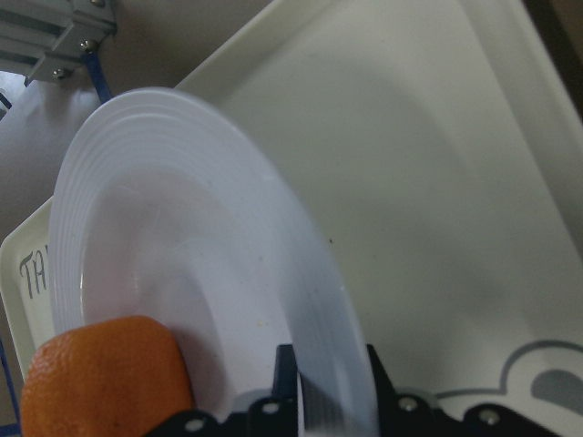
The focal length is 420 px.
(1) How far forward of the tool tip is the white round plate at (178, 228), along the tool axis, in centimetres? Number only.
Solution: 6
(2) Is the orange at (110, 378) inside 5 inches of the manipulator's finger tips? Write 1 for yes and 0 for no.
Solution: 1
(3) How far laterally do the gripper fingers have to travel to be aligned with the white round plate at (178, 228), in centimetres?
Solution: 7 to the left
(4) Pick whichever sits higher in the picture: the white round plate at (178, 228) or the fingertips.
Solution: the white round plate at (178, 228)
